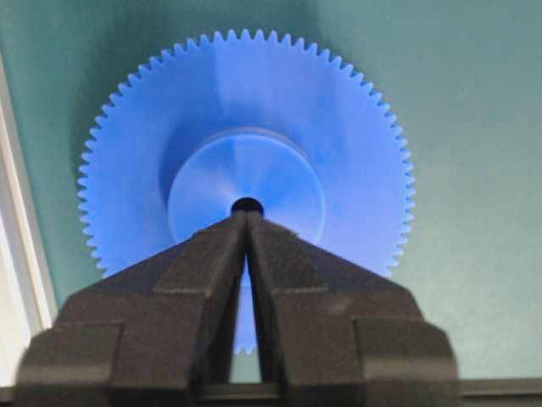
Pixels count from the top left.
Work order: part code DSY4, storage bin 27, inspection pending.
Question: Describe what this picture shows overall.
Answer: A blue plastic gear with fine teeth and a raised round hub lies on a dull green surface. Two dark gripper fingers reach in from the bottom edge and overlap the lower part of it. A pale strip runs along the left edge of the picture.

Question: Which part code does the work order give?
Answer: The work order gives the part code DSY4.

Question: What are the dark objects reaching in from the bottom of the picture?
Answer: Gripper fingers

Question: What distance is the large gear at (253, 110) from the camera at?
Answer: Along the camera's viewing axis, the large gear at (253, 110) is 19.7cm out.

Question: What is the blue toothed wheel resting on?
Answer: The blue toothed wheel is resting on a dull green surface.

